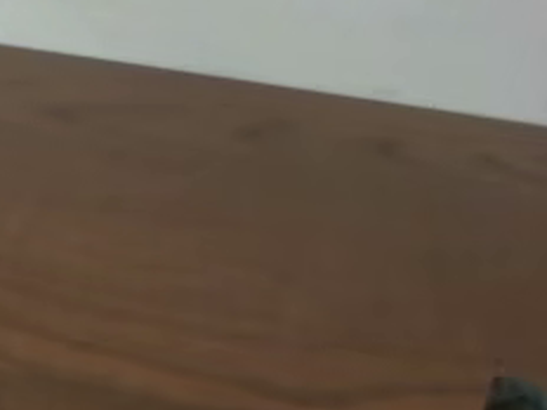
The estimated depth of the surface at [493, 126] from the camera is 62.8 cm.
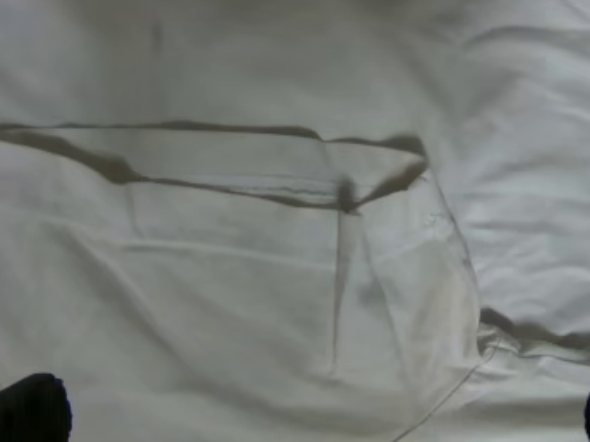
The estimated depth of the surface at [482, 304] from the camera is 22.7 cm.
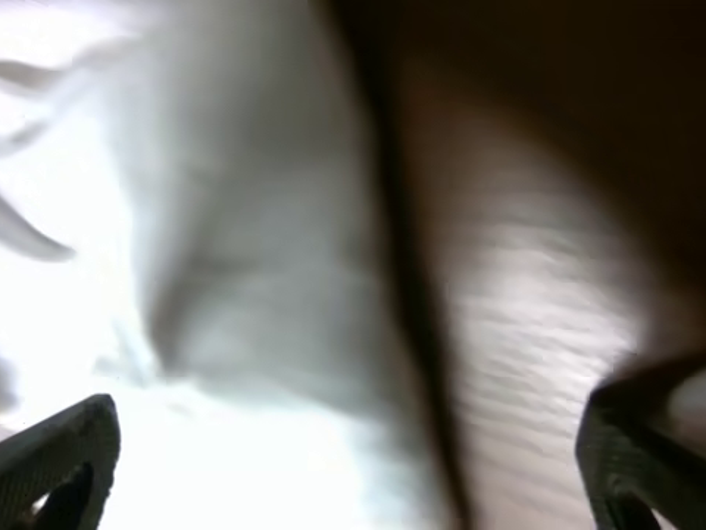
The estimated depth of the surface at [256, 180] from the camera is 9.9 cm.
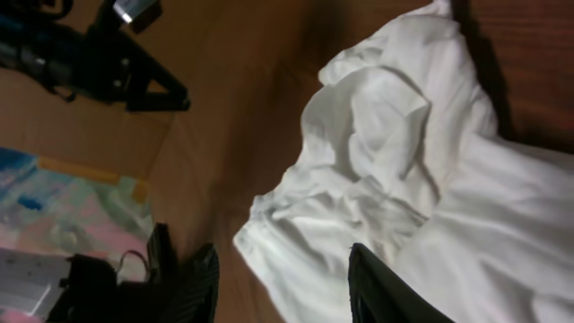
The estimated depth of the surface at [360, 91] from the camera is 25.8 cm.
